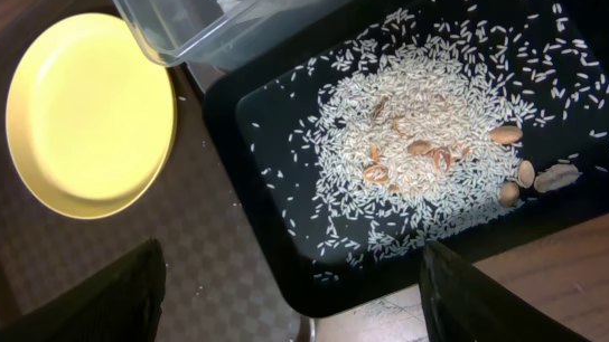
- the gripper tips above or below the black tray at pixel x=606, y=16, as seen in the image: below
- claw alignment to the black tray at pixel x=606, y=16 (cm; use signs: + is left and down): (-20, -5)
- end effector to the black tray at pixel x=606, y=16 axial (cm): 17
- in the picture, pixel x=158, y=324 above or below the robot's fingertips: below
